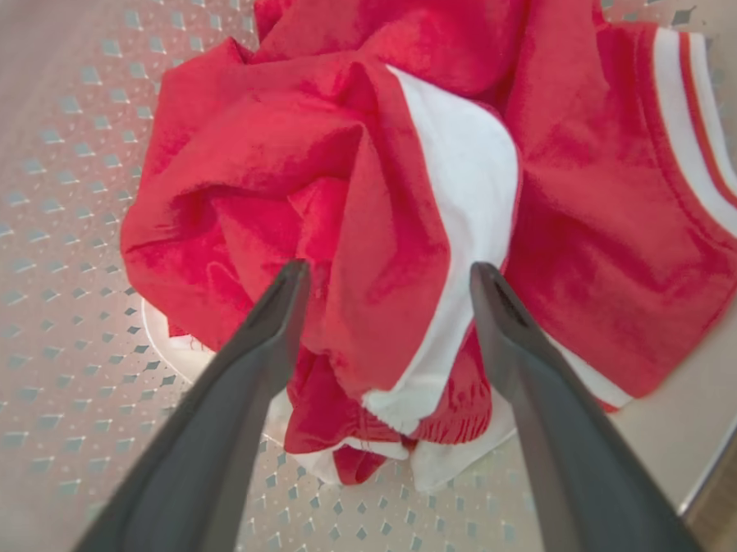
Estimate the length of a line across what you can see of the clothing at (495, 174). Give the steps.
Real span ~ 23.4 cm
Edges: (165, 317), (708, 83)
Span in pixels = sqrt((708 - 165)**2 + (317 - 83)**2) = 591 px
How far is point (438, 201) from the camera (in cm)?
12.0
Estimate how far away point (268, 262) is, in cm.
14.0
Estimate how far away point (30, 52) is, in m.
0.113
